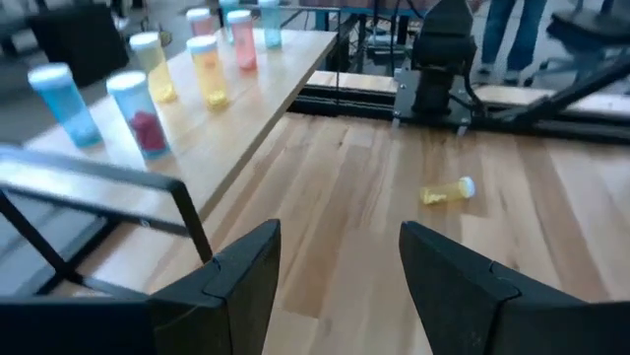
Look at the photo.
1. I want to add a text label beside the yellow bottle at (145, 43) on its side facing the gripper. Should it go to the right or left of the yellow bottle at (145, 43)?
right
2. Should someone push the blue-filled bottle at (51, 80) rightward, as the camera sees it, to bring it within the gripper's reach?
yes
